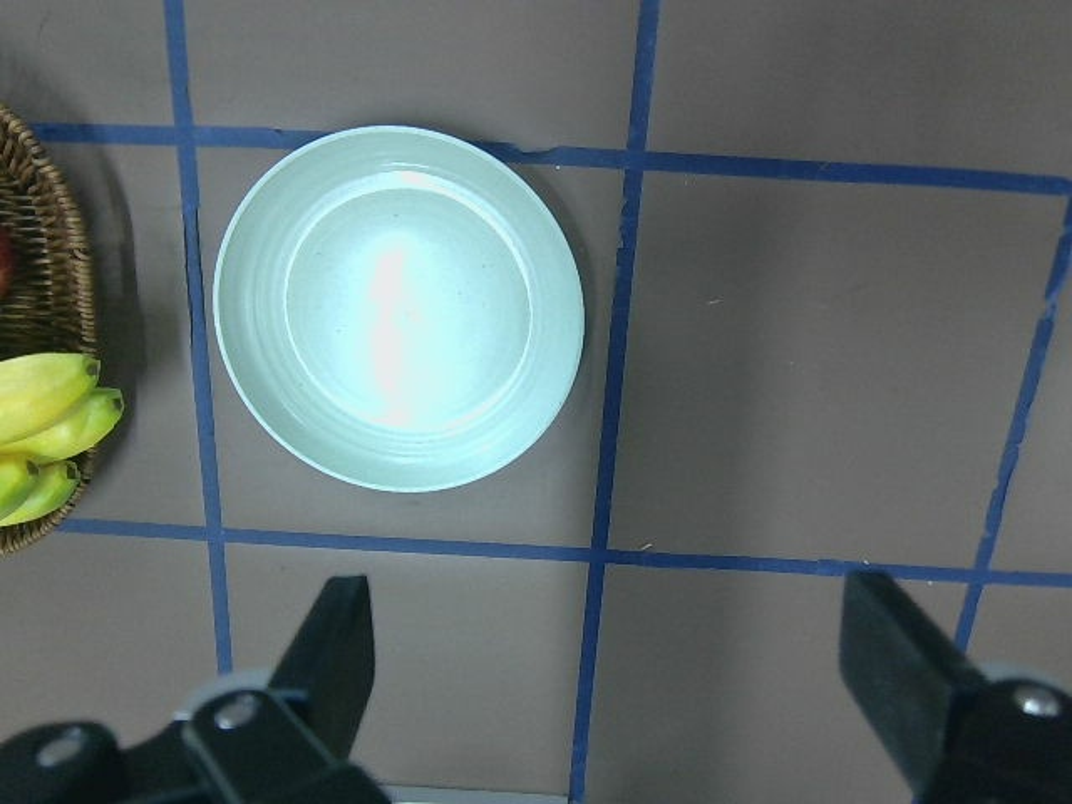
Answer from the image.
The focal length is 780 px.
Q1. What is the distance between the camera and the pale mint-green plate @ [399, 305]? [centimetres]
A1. 42.9 centimetres

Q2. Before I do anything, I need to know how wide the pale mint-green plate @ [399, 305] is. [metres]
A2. 0.196 metres

